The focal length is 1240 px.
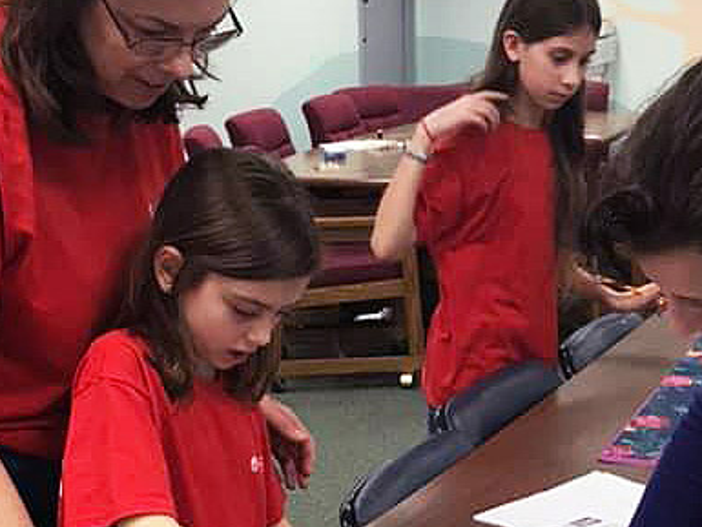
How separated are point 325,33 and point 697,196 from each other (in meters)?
6.68

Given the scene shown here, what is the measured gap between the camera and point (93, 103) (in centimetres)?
122

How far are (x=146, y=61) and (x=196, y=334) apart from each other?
30cm

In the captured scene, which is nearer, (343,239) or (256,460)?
(256,460)

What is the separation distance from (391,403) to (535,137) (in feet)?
6.87

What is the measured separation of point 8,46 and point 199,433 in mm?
437

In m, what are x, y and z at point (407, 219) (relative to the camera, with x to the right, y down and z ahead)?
(0.11, -0.08, 2.38)

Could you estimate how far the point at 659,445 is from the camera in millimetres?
1895

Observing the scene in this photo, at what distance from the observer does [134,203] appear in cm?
132

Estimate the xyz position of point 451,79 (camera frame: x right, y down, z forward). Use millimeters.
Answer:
(699, -1283, 8678)

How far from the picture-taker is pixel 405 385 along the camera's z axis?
457 centimetres

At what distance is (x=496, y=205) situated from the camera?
239 centimetres

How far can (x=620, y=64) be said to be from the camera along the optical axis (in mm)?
8113

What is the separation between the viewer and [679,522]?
4.06ft

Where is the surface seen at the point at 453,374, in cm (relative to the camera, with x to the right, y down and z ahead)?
(20, 22, 240)

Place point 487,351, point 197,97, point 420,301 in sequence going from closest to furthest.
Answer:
point 197,97 < point 487,351 < point 420,301

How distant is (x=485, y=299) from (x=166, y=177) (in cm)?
110

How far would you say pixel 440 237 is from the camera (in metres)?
2.44

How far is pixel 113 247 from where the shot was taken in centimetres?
128

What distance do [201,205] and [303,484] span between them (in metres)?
0.45

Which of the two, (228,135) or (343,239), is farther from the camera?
(228,135)

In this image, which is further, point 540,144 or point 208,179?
point 540,144

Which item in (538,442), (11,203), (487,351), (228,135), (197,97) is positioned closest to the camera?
(11,203)
